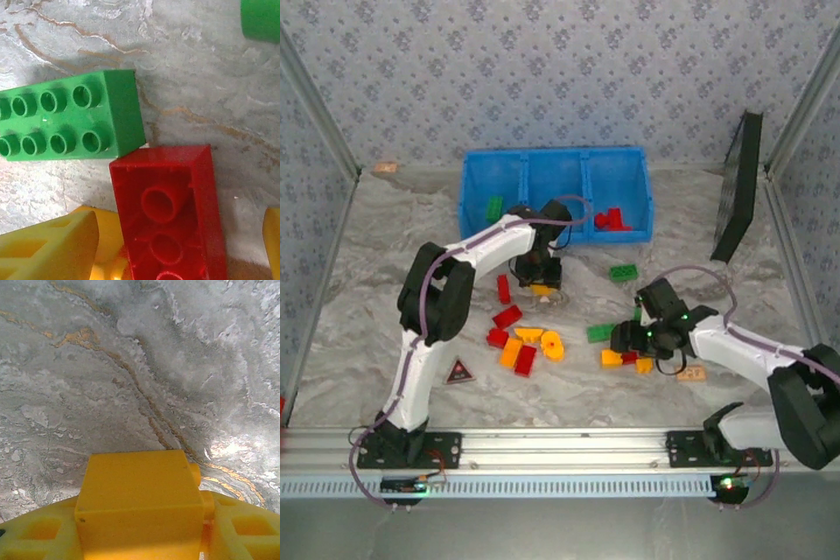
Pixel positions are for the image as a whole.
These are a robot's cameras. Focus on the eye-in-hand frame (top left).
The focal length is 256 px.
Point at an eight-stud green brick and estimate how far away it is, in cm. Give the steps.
Pixel: (66, 115)
Edges: (58, 80), (72, 159)
Size in pixels = √((72 − 58)² + (159 − 80)²) = 80 px
True size ≈ 3.0 cm
Distance from the camera = focal length × true size ÷ size in pixels = 256 × 3.0 ÷ 80 = 9.6 cm
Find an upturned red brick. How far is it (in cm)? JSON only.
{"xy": [167, 216], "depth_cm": 8.6}
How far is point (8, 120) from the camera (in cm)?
11.0
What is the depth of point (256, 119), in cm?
8.9
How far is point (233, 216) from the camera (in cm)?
10.0
